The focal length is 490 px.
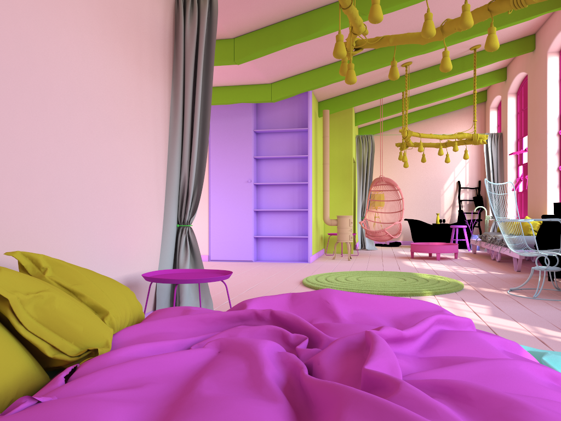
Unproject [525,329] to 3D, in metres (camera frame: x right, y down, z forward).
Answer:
(1.80, 0.83, 3.57)

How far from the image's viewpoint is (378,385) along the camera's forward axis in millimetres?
1174

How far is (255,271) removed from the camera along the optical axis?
7.22 metres

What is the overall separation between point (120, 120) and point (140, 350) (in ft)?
6.84

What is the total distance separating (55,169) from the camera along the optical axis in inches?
102

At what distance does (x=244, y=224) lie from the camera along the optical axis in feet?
28.3

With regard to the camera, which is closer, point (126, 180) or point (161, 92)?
point (126, 180)

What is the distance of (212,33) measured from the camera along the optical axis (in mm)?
4045

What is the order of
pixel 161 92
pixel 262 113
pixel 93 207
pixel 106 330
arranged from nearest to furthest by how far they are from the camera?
pixel 106 330, pixel 93 207, pixel 161 92, pixel 262 113

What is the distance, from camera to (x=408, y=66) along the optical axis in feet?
28.3

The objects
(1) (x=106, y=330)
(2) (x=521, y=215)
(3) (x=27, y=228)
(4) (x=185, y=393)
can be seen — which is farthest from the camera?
(2) (x=521, y=215)

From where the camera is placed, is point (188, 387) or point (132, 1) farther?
point (132, 1)

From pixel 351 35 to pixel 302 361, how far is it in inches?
131

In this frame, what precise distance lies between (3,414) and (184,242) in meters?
2.88

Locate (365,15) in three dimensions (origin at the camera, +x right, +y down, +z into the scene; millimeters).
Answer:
(949, -2247, 5448)

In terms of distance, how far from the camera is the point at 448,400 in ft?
3.95

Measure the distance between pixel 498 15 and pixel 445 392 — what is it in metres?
7.27

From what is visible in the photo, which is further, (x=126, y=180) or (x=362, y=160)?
(x=362, y=160)

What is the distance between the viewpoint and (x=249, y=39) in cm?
571

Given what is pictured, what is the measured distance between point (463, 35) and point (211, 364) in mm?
7100

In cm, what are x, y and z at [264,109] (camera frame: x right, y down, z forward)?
(-28, -194, 882)

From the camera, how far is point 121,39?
129 inches

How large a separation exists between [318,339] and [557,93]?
830 centimetres
